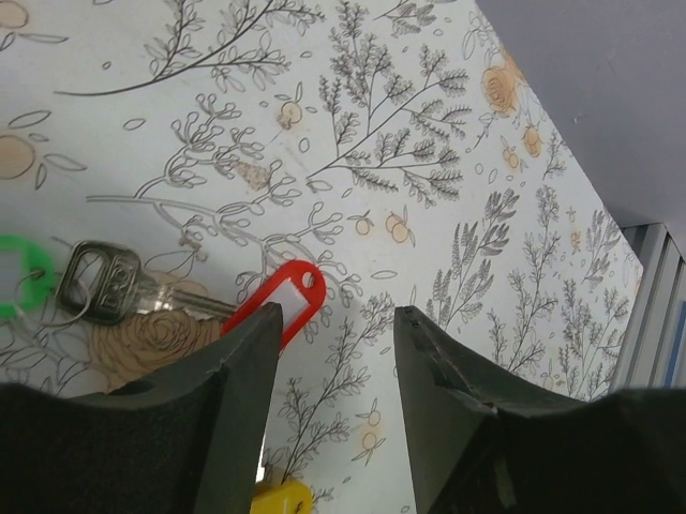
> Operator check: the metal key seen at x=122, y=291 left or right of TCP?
left
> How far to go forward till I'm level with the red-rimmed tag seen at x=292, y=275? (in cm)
about 1.6 centimeters
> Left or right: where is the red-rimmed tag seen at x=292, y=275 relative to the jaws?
left
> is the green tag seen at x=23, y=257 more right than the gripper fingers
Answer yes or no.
no
